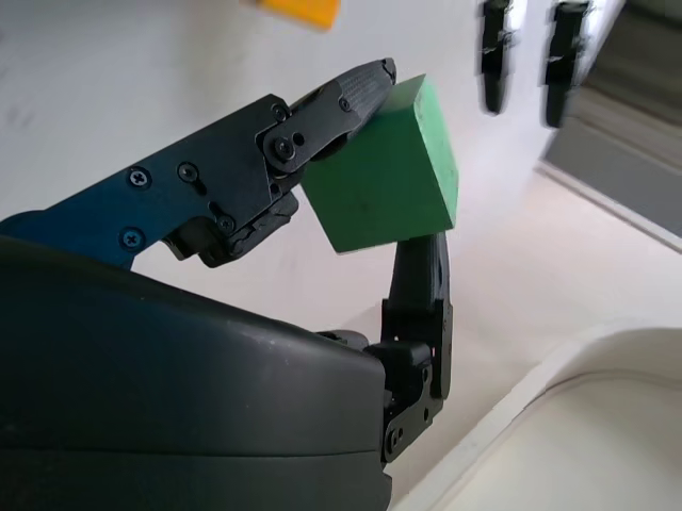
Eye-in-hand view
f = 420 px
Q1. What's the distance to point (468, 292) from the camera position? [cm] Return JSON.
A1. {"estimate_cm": 82.7}

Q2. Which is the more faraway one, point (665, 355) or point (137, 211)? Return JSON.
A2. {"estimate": "point (665, 355)"}

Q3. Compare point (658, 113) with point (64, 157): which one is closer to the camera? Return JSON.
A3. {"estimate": "point (64, 157)"}

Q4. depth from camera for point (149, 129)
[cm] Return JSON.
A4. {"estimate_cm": 29.9}

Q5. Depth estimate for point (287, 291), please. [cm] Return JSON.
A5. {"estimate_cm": 56.0}

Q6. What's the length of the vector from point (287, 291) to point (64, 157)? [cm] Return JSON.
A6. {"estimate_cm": 32.5}

